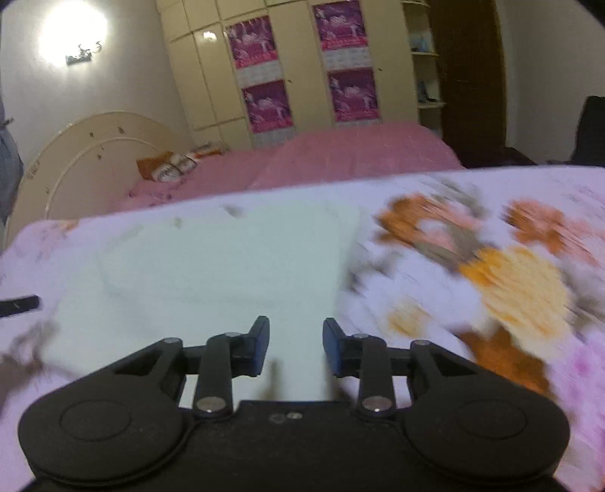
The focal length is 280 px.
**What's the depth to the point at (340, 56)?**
~1.85 meters

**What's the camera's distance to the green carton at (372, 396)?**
Can't see any green carton

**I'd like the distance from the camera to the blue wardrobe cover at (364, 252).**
Not in frame

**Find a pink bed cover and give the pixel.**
(340, 155)

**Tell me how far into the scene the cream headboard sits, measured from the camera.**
~1.25 meters

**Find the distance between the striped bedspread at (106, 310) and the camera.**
Striped bedspread not visible

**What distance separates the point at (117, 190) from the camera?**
~1.53 meters

